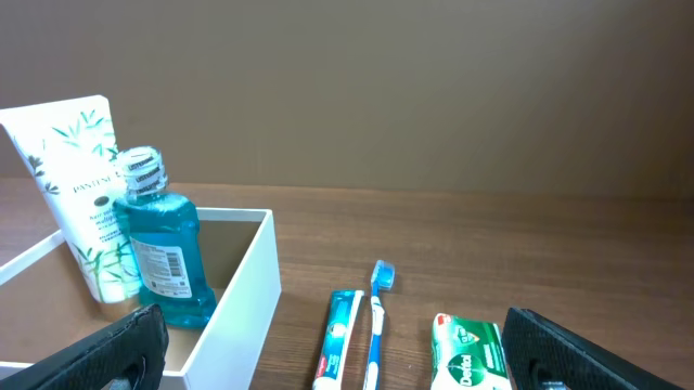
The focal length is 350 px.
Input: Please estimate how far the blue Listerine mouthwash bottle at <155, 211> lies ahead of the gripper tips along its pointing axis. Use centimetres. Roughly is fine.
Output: Around 18 cm to go.
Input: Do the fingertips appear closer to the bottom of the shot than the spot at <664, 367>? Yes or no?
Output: No.
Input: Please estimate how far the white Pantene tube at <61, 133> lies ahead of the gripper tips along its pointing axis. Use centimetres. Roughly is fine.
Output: Around 20 cm to go.
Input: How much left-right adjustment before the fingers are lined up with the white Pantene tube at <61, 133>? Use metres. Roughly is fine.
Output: 0.23 m to the left, roughly.
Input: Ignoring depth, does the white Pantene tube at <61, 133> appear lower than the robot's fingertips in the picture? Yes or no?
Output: No.
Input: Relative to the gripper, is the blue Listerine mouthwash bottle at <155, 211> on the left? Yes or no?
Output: yes
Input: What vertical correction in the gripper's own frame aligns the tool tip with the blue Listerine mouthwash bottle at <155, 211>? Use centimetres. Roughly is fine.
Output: It's 6 cm down.
